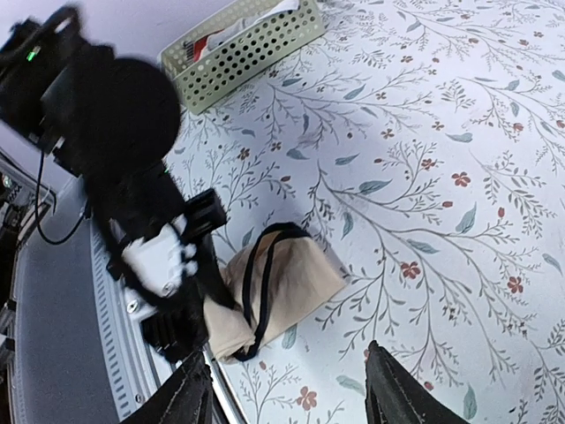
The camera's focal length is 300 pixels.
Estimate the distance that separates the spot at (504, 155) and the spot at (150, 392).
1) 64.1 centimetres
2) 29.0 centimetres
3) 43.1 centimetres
3
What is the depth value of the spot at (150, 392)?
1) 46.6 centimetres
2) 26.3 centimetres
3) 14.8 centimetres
2
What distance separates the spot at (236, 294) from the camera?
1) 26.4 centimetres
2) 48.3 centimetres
1
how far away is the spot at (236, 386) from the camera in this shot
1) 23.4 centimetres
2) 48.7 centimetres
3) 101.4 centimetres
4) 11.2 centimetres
1
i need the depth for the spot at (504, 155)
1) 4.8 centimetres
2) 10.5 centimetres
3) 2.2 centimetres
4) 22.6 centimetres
4
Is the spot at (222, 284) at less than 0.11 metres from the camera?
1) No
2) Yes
1
